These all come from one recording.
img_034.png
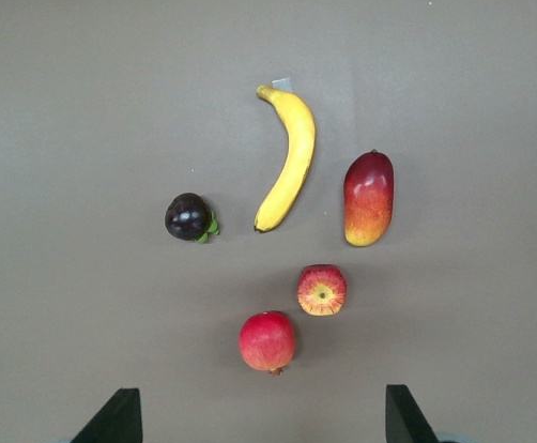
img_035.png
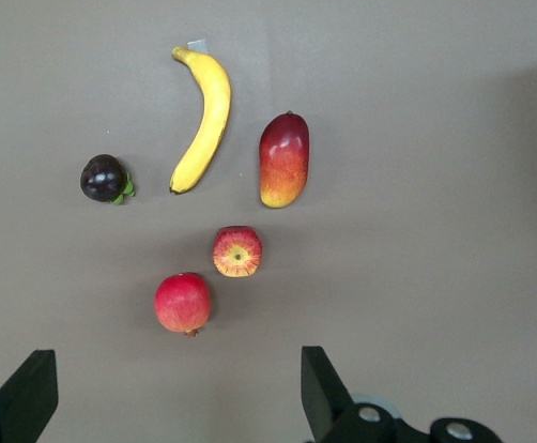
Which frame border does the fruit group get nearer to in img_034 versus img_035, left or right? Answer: right
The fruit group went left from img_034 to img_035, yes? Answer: yes
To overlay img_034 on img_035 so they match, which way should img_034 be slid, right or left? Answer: left
